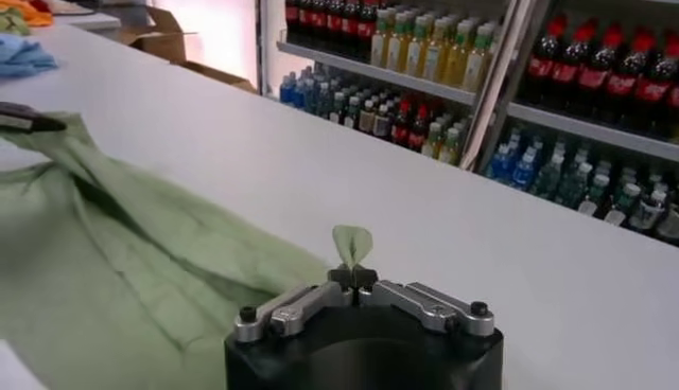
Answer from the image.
depth from camera for the spot at pixel (380, 117)
Answer in cm. No need to be exact.
Answer:
That's 139 cm.
In the actual world, the spot at pixel (456, 295) is how far from the spot at pixel (586, 125)? Answer in cm. No need to be exact.
Answer:
That's roughly 94 cm.
Distance from the spot at pixel (373, 148) to the spot at pixel (380, 117)? Answer in cm. No need to be exact.
Answer:
That's roughly 83 cm.
Using depth, how far is the spot at pixel (491, 107) from the spot at pixel (225, 106)? Answer in cm. No need to be exact.
Answer:
approx 78 cm
